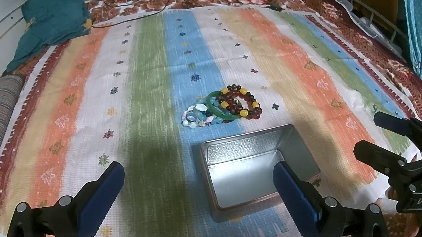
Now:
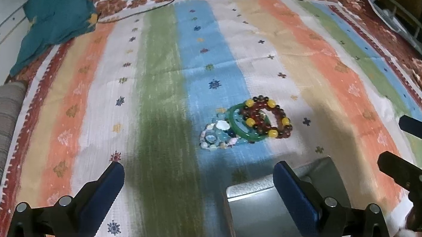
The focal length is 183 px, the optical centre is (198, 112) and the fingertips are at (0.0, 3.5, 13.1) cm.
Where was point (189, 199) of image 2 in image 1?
[173, 166]
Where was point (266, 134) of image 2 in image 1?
[238, 114]
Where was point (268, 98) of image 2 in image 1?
[240, 86]
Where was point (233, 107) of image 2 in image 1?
[210, 94]
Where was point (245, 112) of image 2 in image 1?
[220, 97]
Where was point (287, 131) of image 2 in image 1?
[256, 112]
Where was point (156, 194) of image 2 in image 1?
[144, 162]
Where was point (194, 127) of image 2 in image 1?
[177, 110]
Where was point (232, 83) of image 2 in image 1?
[210, 77]
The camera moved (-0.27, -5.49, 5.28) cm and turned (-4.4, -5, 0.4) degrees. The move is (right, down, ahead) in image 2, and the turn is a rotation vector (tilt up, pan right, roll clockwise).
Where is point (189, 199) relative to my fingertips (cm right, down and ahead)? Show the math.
In image 1: (173, 166)
Lens distortion: too large to triangulate
Estimated depth ≈ 22.5 cm
Right of the camera ≈ -1.2 cm
Down from the camera ≈ 11.6 cm
From the fingertips = (right, down, depth) − fingertips = (-1.2, 11.6, 22.5) − (0.0, 3.5, 13.1) = (-1.2, 8.1, 9.4) cm
Would closing now pinch that exact spot? no
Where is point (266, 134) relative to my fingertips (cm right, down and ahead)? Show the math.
In image 1: (238, 114)
Lens distortion: small
With the camera's turn undone = (238, 114) rotated by (4.4, 5, -0.4) degrees = (255, 99)
Shift in y = 99 − 134 = -35 px
Pixels from centre = 99 − 112 = -13 px
Depth = (focal length × move down − pixels from centre × move ahead) ÷ shift = (183 × (-5.49) − (-13) × 5.28) ÷ (-35) = (-1004.67 − (-68.64)) ÷ (-35) = -936.03 ÷ (-35) = 26.7 cm
Right of the camera ≈ 10.3 cm
Down from the camera ≈ 3.3 cm
From the fingertips = (right, down, depth) − fingertips = (10.3, 3.3, 26.7) − (0.0, 3.5, 13.1) = (10.3, -0.2, 13.6) cm
Would closing now pinch that exact spot? no
